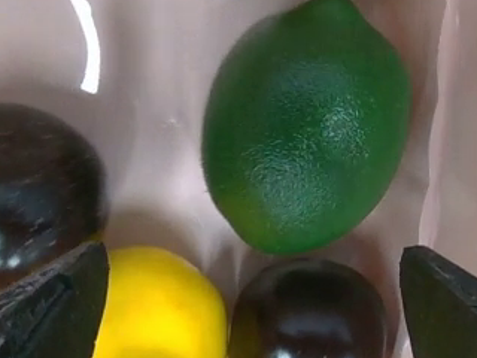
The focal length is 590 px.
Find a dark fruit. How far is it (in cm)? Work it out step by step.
Position in the image: (307, 325)
Edge pixels: (231, 329), (383, 350)
Apparent size = sqrt((383 - 231)^2 + (350 - 329)^2) = 153 px
Real size ≈ 5.8 cm
Depth = focal length * real size / apparent size = 590 * 5.8 / 153 = 22.4 cm
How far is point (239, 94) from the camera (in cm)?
18.5
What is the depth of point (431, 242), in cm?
21.8
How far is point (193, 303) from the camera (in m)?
0.21
